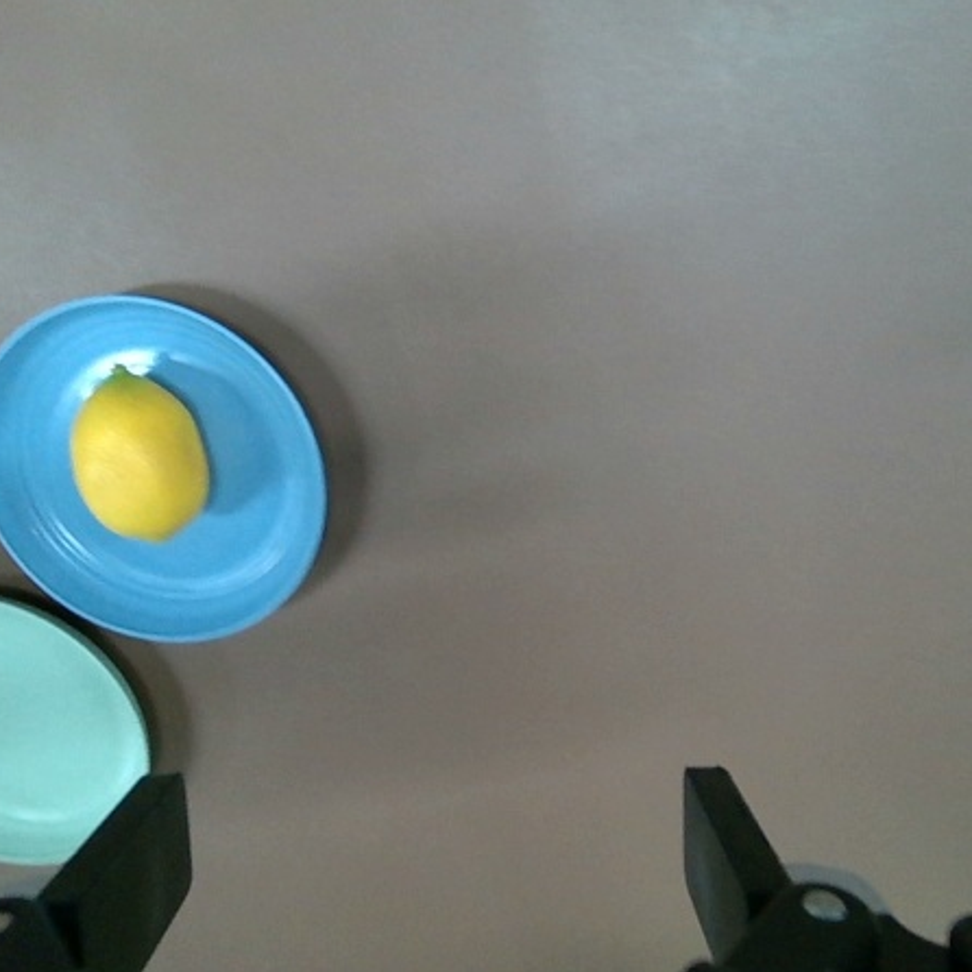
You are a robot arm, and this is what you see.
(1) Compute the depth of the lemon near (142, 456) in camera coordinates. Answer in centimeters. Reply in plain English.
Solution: Seen from the camera, the lemon near (142, 456) lies at a depth of 41.0 cm.
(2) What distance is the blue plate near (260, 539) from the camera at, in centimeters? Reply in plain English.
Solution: Looking through the camera, the blue plate near (260, 539) is about 47.5 cm away.
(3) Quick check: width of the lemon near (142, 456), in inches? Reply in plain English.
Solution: A gripper closing on the lemon near (142, 456) needs an opening of about 3.0 in.
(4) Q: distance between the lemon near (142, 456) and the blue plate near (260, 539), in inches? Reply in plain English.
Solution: The real-world distance between the lemon near (142, 456) and the blue plate near (260, 539) is approximately 3.5 in.
